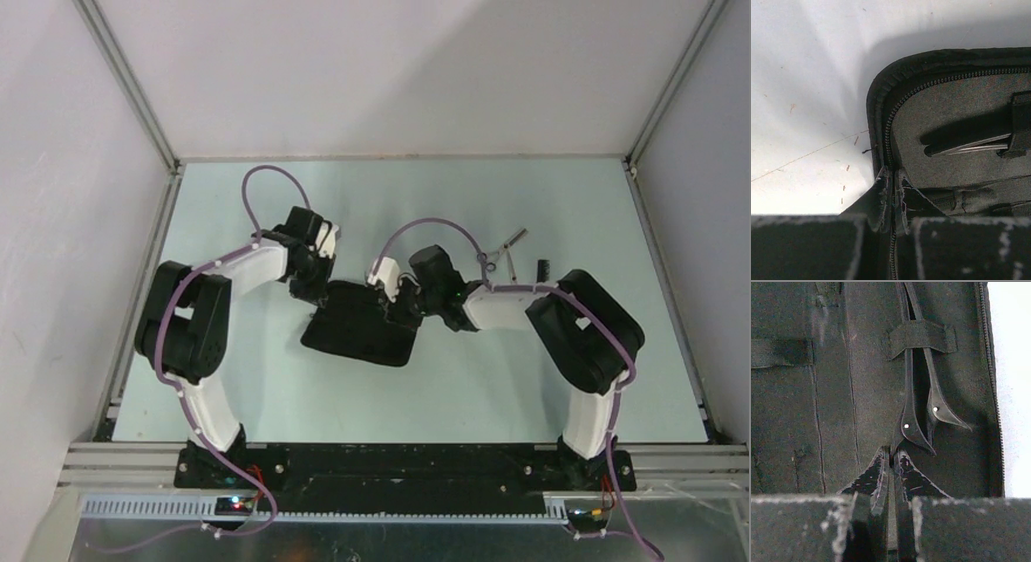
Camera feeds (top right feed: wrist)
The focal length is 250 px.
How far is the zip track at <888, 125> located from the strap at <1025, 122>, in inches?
3 in.
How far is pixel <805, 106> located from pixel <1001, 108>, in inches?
4 in.
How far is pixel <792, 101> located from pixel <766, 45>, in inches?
1 in.
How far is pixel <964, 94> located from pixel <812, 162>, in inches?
4 in.
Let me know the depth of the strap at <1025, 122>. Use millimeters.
130 mm.
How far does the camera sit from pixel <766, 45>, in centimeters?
11 cm.
